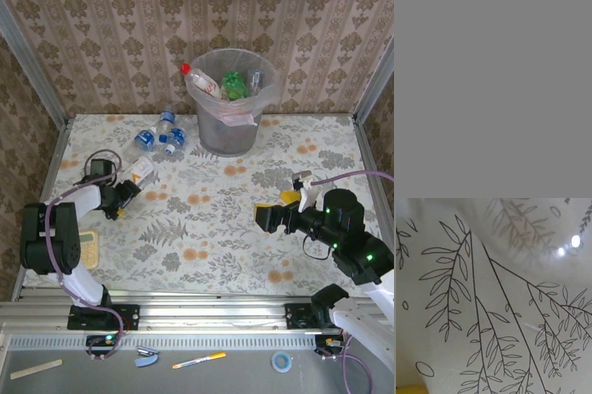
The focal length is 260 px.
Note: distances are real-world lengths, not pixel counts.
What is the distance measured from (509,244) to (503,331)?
0.032 m

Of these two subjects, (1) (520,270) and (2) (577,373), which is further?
(2) (577,373)

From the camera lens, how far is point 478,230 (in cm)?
8.5

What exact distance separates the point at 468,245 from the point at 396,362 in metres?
0.045

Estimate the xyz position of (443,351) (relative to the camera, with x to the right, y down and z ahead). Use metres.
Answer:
(-0.017, 0.020, 0.093)

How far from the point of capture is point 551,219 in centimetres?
9.1

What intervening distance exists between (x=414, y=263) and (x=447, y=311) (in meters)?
0.019

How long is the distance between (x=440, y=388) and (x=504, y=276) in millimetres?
47

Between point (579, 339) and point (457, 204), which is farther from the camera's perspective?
point (579, 339)

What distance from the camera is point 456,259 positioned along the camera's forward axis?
86 millimetres

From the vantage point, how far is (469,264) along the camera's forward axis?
87mm

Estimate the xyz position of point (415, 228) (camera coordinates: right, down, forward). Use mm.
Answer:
(-23, -20, 80)

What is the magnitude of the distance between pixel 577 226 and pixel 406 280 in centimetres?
6.3

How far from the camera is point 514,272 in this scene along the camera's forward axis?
9.2cm

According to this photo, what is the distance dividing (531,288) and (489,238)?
0.079 ft

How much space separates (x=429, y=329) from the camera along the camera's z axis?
90 mm

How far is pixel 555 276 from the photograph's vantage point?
97 millimetres

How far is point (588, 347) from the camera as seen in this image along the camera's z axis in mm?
111

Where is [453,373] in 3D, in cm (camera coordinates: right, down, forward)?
(-1.4, 2.8, 9.6)

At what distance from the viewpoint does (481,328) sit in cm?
9.5

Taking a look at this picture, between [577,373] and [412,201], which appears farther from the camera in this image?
[577,373]
